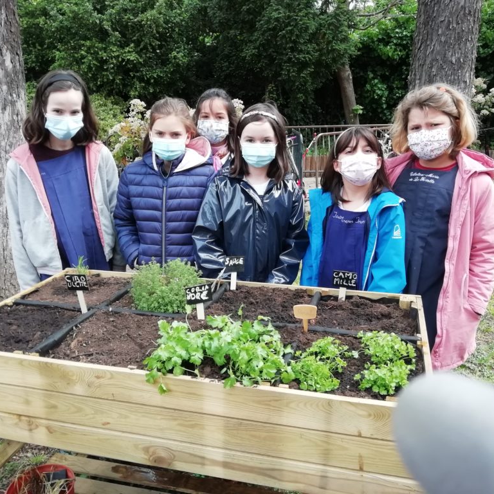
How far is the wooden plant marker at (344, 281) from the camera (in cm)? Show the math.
Opposite edges: (343, 270), (343, 300)
Real size across the line of sight ≈ 13.6 cm
Size in pixels = 300 - 270 = 30 px
Focal length ≈ 470 px
Depth = focal length × real size / size in pixels = 470 × 13.6 / 30 = 213.1 cm
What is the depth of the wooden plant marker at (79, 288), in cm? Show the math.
Opposite edges: (74, 273), (84, 313)
Real size across the line of sight ≈ 18.0 cm
Size in pixels = √((84 - 74)² + (313 - 273)²) = 41 px
Depth = focal length × real size / size in pixels = 470 × 18.0 / 41 = 206.3 cm
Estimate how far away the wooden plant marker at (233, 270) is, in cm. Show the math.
Opposite edges: (235, 256), (232, 290)
Real size across the line of sight ≈ 16.4 cm
Size in pixels = √((235 - 232)² + (290 - 256)²) = 34 px
Depth = focal length × real size / size in pixels = 470 × 16.4 / 34 = 226.7 cm
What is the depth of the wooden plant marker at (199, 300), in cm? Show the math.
Opposite edges: (199, 284), (199, 320)
Real size across the line of sight ≈ 14.7 cm
Size in pixels = 320 - 284 = 36 px
Depth = focal length × real size / size in pixels = 470 × 14.7 / 36 = 191.9 cm
